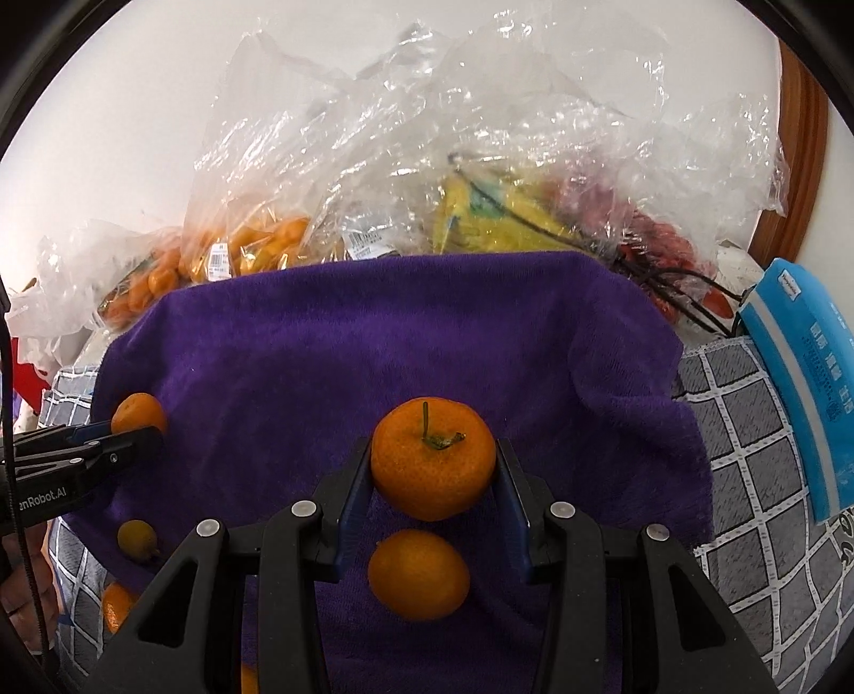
- What distance separates the large orange at 437,473 from the purple towel at 268,372? A rough figure will do. Tell me briefly.
- Roughly 14 cm in a straight line.
- What distance is the large orange at 437,473 from the camera at? A rough figure will do. Tell me briefly.
- The large orange at 437,473 sits about 9 cm away.
- Do you know how wide the large orange at 437,473 is? A rough figure will do. Tell me briefly.
- About 4 cm, judging by the image.
- Tell me the distance from the camera to the purple towel at 268,372. A rough figure will do. Tell me briefly.
- It's roughly 18 cm from the lens.
